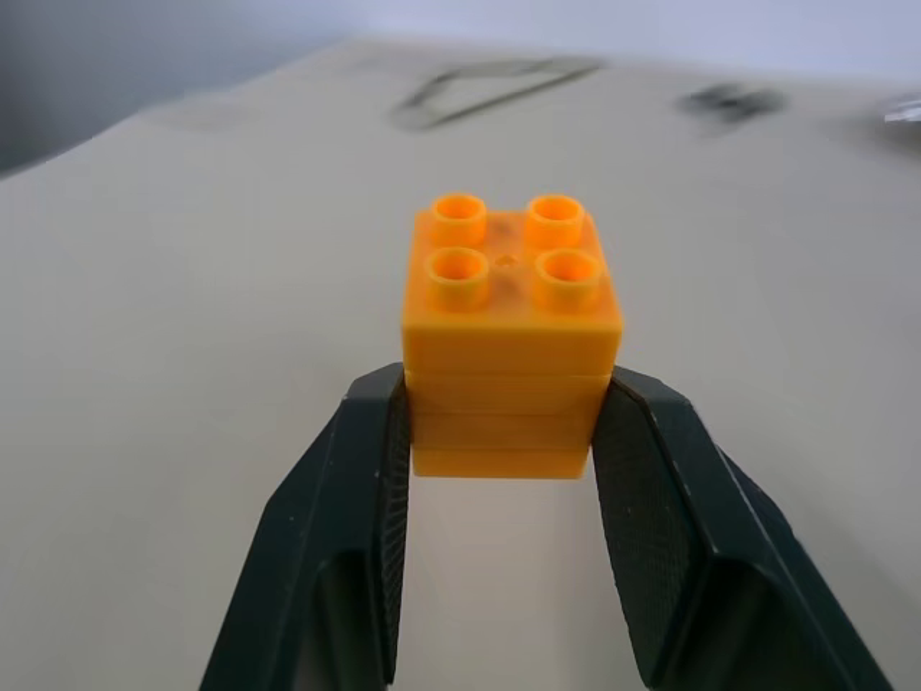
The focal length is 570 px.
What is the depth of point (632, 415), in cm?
8.0
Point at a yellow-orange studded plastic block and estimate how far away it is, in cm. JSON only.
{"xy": [510, 339], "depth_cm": 8.1}
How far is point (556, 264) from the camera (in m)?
0.086
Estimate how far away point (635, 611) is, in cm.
7.3
